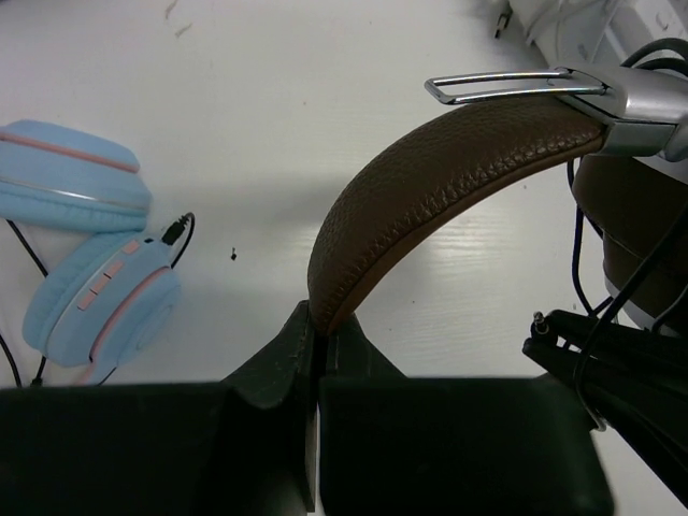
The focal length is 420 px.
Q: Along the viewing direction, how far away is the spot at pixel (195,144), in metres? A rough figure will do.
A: 0.30
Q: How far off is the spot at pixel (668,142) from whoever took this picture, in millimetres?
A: 94
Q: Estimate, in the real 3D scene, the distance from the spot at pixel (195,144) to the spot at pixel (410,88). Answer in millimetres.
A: 168
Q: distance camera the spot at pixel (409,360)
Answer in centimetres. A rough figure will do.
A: 33
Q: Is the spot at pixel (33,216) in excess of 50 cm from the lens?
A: no
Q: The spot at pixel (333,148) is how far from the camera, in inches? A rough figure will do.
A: 12
